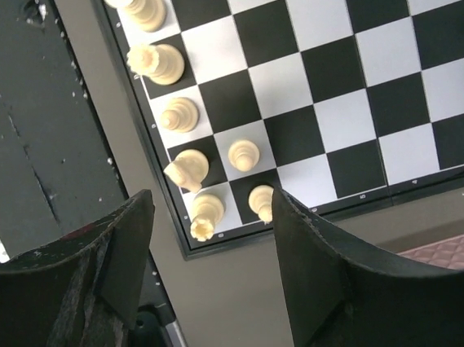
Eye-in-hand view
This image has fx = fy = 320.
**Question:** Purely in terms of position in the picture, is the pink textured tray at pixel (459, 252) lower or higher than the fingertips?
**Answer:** lower

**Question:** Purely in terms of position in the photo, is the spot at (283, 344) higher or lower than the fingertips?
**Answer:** lower

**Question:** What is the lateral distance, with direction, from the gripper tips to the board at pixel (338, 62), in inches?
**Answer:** right 3.2 in

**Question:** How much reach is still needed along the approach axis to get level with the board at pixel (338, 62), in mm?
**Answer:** 100 mm

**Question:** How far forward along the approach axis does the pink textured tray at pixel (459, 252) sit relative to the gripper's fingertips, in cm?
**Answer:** 1.2 cm

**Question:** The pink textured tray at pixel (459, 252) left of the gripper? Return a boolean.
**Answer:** false

